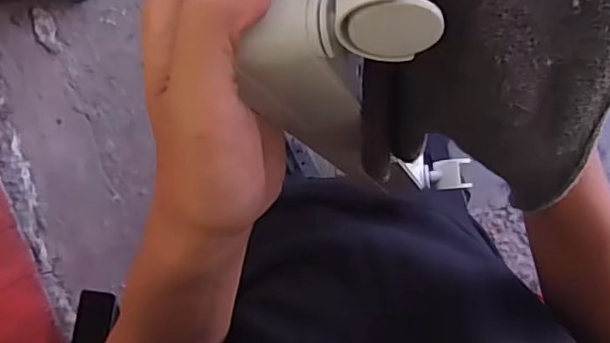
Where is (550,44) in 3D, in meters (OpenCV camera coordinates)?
(0.084, -0.044, 0.186)

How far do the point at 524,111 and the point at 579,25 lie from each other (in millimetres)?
35

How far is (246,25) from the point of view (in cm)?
18.9

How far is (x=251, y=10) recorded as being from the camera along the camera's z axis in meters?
0.188

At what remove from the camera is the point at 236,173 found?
209 mm

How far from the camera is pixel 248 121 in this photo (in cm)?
20.7

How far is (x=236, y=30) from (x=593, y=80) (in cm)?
12.8

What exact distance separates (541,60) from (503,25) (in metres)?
0.023

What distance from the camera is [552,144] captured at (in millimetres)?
215

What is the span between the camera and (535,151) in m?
0.217

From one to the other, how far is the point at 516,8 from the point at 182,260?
0.549ft

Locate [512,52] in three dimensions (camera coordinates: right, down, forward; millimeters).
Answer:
(71, -40, 185)

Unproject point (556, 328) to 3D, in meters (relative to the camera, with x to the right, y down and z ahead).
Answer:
(0.141, 0.088, 0.304)

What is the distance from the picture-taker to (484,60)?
18.7 centimetres

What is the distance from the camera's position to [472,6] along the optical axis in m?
0.175

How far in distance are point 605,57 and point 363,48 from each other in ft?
0.283

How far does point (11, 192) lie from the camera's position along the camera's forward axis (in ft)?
5.041
